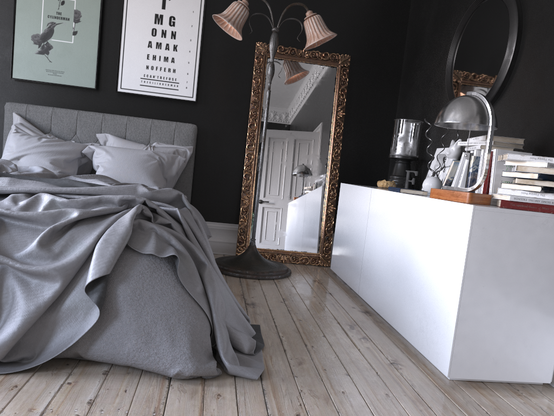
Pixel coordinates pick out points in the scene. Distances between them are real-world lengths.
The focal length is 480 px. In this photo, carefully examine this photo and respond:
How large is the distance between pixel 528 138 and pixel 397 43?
2545mm

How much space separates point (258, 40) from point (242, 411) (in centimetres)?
393

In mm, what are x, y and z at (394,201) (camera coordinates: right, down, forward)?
(784, -106, 3209)

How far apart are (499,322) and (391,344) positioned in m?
0.69

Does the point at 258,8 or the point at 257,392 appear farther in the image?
the point at 258,8

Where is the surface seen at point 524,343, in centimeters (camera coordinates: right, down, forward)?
(121, 61, 235)

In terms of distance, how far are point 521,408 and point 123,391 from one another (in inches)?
68.9

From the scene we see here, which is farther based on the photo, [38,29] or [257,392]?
[38,29]

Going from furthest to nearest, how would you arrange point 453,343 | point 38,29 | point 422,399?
1. point 38,29
2. point 453,343
3. point 422,399

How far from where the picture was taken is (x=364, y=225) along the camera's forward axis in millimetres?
3779

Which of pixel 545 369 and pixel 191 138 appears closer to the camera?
pixel 545 369

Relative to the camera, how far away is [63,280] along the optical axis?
6.79 ft

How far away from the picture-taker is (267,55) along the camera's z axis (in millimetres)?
4844

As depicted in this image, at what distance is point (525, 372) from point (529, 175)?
97cm

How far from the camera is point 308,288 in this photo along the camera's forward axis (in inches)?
157

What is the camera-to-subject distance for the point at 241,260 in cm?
431

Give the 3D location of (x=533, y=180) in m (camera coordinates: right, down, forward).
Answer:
(1.24, -0.18, 2.33)

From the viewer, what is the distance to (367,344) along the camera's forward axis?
278cm

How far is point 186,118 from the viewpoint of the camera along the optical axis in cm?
486

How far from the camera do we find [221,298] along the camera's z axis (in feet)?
7.82

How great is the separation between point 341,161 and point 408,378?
3078 millimetres

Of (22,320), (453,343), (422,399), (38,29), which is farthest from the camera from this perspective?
(38,29)

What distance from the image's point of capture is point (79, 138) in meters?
4.59
